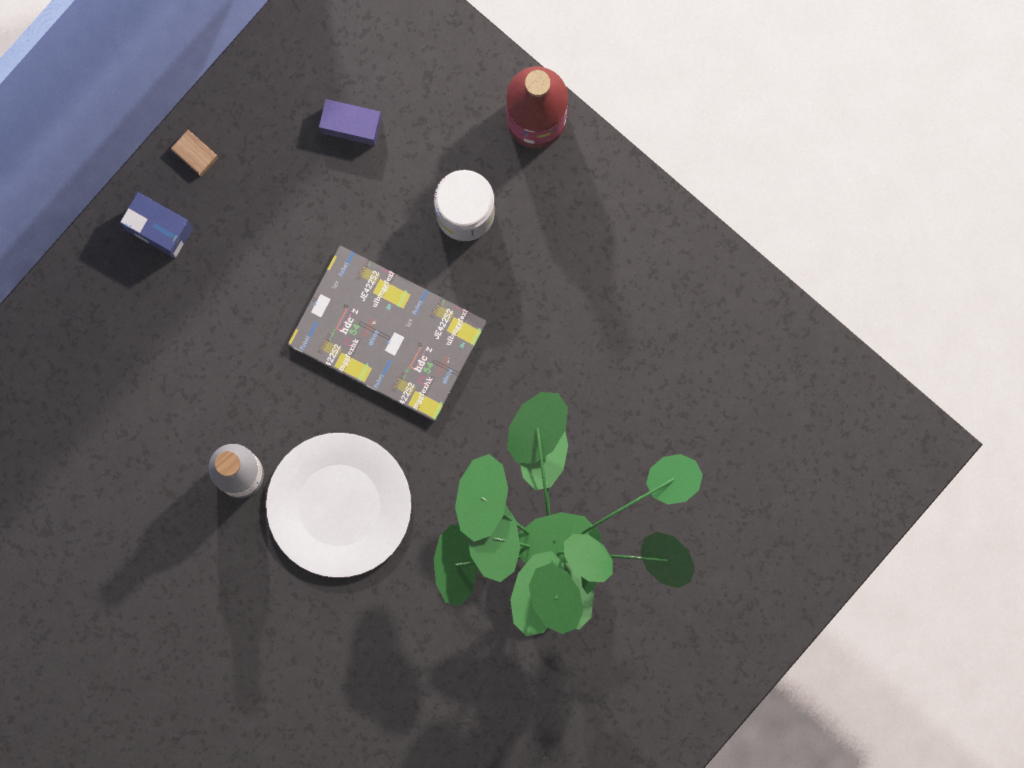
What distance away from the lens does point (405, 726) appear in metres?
5.122

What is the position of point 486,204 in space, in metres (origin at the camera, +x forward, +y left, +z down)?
(5.026, 0.032, -0.223)

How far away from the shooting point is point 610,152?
518.1 centimetres

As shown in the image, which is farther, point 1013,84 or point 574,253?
point 1013,84

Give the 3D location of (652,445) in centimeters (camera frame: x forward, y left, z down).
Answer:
(515.0, -17.9, 7.8)

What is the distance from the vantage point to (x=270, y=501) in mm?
5128

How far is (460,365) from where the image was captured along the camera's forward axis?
5136mm

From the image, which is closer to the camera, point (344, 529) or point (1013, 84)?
point (344, 529)

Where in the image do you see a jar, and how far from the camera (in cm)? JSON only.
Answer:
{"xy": [464, 205], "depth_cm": 502.6}

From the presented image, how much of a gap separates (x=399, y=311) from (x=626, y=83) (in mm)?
940

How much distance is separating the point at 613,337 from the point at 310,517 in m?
0.448

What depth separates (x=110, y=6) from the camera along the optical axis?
4.913 m

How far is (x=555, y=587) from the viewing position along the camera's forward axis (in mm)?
4767

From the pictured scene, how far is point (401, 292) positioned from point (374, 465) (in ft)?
0.729

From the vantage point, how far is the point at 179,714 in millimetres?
5123

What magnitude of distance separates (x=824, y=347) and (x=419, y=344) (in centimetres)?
51.6

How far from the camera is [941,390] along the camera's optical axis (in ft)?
19.423

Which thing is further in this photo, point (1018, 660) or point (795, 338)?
point (1018, 660)
